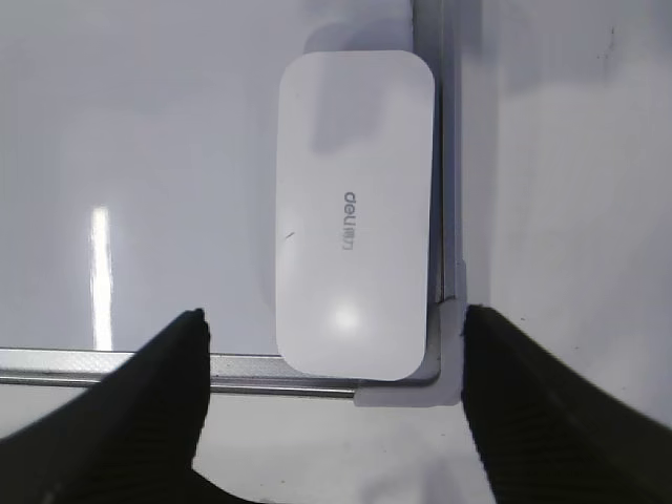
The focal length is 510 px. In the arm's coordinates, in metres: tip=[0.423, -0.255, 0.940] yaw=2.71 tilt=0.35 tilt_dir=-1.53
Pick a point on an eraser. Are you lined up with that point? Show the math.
Eraser: pixel (354, 216)
Where the gripper would land: (364, 272)
Offset right in the picture ~ -0.005 m
Offset up in the picture ~ 0.022 m
Picture right, in the arm's axes = (cos(yaw), sin(yaw)) = (cos(2.71), sin(2.71)) = (-0.908, 0.418)
Picture up, in the arm's axes = (-sin(yaw), cos(yaw)) = (-0.418, -0.908)
Move = offset right * picture right + offset up * picture up = -0.005 * (-0.908, 0.418) + 0.022 * (-0.418, -0.908) = (-0.005, -0.022) m
Goal = tip + move = (0.423, -0.255) + (-0.005, -0.022) = (0.418, -0.277) m
Length of the move = sqrt((-0.005)**2 + (-0.022)**2) = 0.023 m
Lined up (within 0.02 m)? 0.023 >= 0.02, so no
